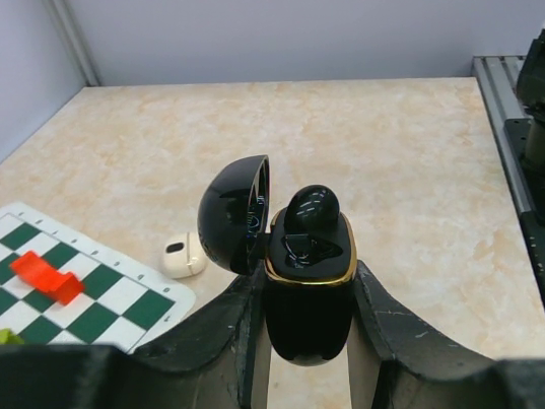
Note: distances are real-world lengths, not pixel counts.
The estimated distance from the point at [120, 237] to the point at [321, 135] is 296 mm.
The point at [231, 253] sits 98 mm from the camera.
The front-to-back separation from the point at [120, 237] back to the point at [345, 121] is 123 mm.
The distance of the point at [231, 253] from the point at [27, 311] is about 432 mm.
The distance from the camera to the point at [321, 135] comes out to 617 mm.
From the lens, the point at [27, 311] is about 449 mm away.
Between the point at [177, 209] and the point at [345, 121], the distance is 273 mm.
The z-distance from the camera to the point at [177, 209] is 537 mm.
